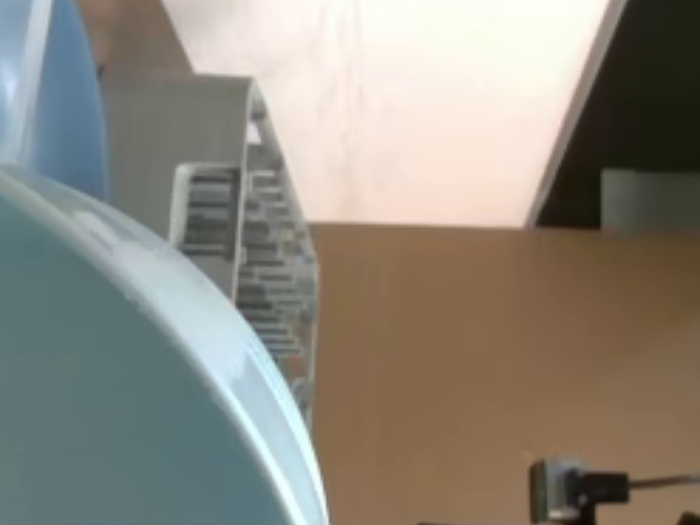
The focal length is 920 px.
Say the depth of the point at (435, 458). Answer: I'd say 1158 millimeters.
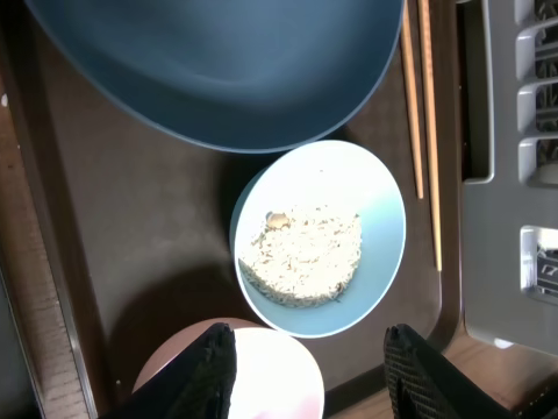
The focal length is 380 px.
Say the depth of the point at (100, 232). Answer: I'd say 216 millimeters.
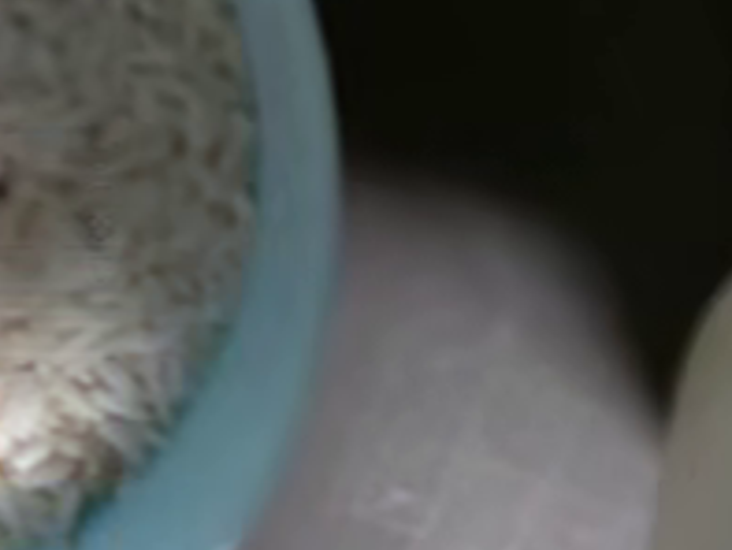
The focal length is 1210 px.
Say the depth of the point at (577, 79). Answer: I'd say 144 millimeters.
